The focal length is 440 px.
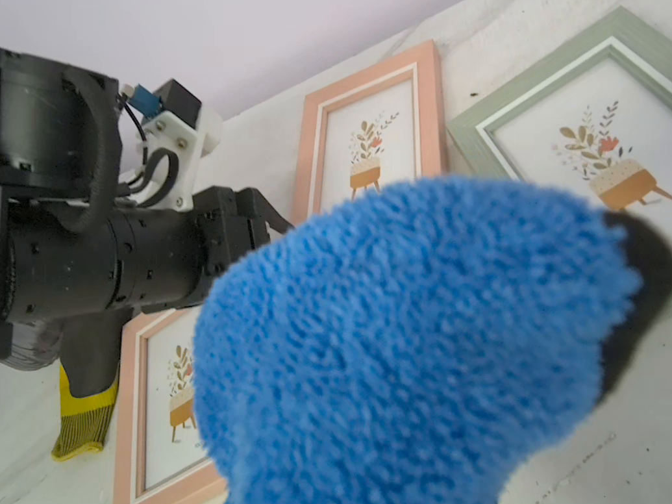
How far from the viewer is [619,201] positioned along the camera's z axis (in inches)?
11.06

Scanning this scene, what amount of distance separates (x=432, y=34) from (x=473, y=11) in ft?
0.142

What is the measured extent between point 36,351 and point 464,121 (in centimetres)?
56.5

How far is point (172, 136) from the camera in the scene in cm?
30.1

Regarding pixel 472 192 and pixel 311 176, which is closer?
pixel 472 192

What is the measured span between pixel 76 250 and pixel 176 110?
0.378 ft

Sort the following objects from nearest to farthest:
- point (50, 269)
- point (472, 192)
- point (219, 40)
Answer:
point (472, 192) → point (50, 269) → point (219, 40)

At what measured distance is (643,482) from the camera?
216mm

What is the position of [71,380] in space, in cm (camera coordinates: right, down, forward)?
(-29.8, 13.5, 49.0)

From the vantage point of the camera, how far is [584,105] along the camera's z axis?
32.5cm

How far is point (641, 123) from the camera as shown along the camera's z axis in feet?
0.970

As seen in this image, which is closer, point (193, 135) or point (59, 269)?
point (59, 269)

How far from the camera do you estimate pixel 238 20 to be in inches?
20.15

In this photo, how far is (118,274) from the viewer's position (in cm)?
24.9

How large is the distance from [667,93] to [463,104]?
0.492 feet

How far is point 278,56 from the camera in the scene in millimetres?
541

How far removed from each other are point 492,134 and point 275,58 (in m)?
0.305

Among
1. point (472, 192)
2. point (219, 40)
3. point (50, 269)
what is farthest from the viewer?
point (219, 40)

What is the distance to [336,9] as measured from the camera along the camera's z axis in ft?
1.624

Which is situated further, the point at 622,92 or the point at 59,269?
the point at 622,92

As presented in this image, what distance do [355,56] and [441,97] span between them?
15.6cm

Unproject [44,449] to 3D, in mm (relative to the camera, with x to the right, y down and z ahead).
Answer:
(-331, 209, 493)

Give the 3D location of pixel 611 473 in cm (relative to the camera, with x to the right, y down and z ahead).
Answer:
(14.5, 10.8, 22.4)
